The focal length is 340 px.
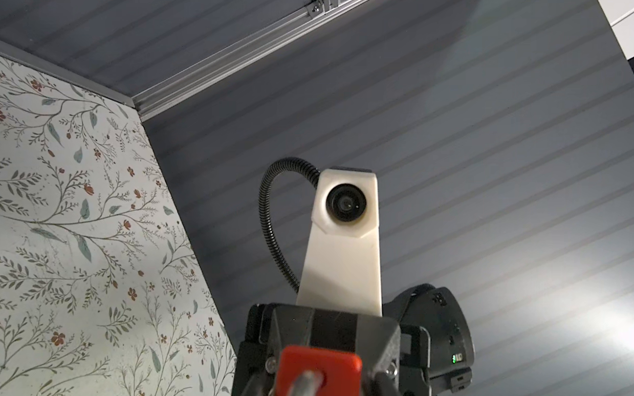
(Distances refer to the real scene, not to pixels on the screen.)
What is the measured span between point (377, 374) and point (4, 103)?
52.3cm

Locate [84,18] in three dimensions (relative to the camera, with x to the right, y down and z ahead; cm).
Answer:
(-33.6, -24.2, 49.6)

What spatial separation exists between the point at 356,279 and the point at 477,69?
2.172ft

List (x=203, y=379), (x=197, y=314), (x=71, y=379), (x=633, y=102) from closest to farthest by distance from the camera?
(x=71, y=379), (x=203, y=379), (x=197, y=314), (x=633, y=102)

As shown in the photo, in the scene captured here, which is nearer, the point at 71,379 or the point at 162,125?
the point at 71,379

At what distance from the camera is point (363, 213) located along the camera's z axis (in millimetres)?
185

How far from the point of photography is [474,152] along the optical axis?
0.70 m

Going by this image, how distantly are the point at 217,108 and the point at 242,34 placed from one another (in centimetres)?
15.5

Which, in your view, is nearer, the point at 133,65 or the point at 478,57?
the point at 133,65

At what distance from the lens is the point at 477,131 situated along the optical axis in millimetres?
698

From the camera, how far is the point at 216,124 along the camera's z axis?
2.473 ft

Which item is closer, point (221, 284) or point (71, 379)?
point (71, 379)

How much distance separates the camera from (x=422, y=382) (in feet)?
0.60

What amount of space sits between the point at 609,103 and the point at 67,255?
0.94m

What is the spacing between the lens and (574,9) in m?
0.68

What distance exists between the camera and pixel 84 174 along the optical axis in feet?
1.61

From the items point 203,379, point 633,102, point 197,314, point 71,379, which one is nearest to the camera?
point 71,379

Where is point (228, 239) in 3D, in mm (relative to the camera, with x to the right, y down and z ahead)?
(-192, 85, 753)

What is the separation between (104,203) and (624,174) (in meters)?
0.93

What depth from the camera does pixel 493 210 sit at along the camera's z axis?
2.287 feet

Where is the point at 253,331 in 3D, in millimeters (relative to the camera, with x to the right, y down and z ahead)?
(-35, 69, 192)

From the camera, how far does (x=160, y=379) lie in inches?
18.51

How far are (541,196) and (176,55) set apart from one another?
76.5cm
